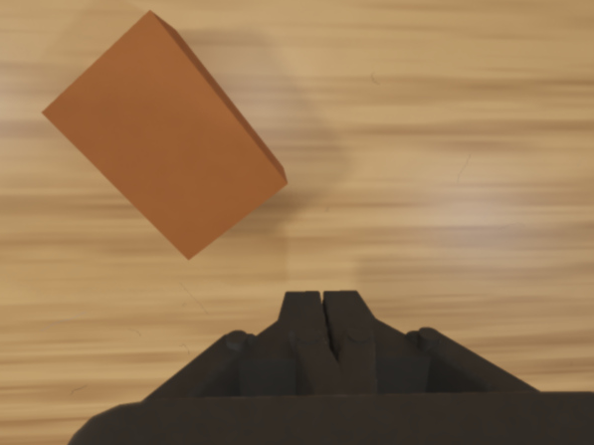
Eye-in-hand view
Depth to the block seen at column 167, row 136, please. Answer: about 0.083 m
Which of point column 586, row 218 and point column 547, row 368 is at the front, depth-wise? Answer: point column 586, row 218
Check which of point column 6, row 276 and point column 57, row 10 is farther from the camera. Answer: point column 6, row 276
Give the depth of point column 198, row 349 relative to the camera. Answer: about 0.131 m
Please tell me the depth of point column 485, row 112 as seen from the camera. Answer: about 0.110 m
